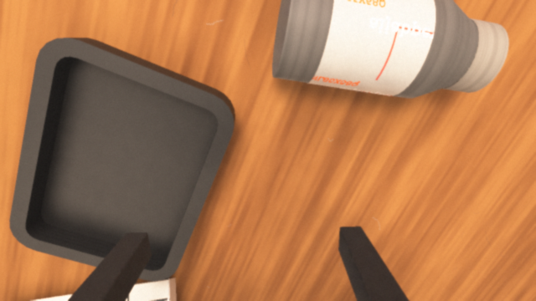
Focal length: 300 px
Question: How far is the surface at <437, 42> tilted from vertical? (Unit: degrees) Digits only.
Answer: 85

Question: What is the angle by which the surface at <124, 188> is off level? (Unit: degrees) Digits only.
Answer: 0

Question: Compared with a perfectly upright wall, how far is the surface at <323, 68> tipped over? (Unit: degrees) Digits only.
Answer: 51

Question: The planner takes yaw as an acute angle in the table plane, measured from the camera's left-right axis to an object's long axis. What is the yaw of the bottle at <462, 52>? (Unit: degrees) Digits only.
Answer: 9

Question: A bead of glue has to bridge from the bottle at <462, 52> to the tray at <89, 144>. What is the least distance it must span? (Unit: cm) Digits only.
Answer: 2.5

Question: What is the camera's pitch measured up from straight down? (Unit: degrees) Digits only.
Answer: 21

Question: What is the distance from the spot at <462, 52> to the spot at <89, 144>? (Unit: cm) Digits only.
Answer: 17.6

